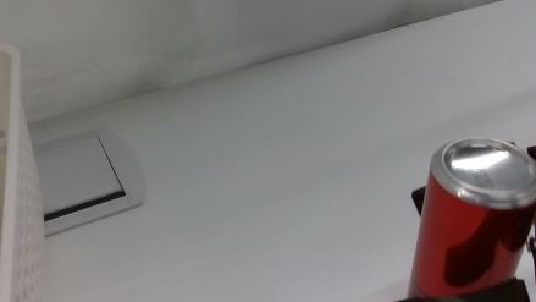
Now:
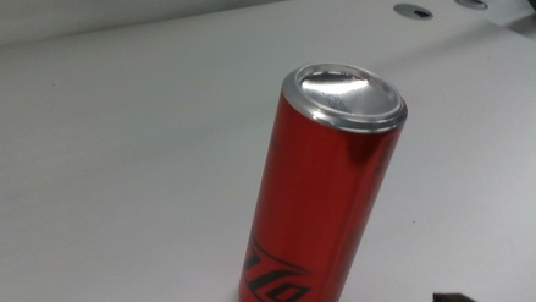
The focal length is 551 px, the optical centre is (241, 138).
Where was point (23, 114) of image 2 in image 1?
[217, 144]
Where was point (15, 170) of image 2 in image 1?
[214, 194]
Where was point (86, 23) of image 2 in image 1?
[261, 55]
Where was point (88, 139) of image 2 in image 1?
[268, 168]
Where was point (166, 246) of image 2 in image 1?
[334, 266]
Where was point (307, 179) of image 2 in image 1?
[453, 239]
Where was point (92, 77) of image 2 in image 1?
[269, 109]
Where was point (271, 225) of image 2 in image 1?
[423, 269]
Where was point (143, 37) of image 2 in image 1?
[311, 67]
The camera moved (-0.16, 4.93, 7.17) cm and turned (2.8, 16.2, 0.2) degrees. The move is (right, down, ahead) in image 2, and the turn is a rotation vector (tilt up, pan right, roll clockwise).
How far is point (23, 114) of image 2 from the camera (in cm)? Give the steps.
Same point in image 1: (217, 144)
Lens distortion: small
Corrected for the turn = (217, 144) rotated by (-2.8, -16.2, -0.2) degrees = (54, 173)
Disparity in y = 173 - 114 = 59 px
Pixels from centre = 173 - 138 = 35 px
Depth = (focal length · move down - pixels from centre · move ahead) / disparity = (551 · 4.93 - 35 · 7.17) / 59 = (2716.43 - 250.95) / 59 = 2465.48 / 59 = 41.8 cm
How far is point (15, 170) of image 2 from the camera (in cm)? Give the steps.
Same point in image 1: (214, 194)
Lens distortion: small
Corrected for the turn = (214, 194) rotated by (-2.8, -16.2, -0.2) degrees = (51, 226)
Disparity in y = 226 - 170 = 56 px
Pixels from centre = 226 - 138 = 88 px
Depth = (focal length · move down - pixels from centre · move ahead) / disparity = (551 · 4.93 - 88 · 7.17) / 56 = (2716.43 - 630.96) / 56 = 2085.47 / 56 = 37.2 cm
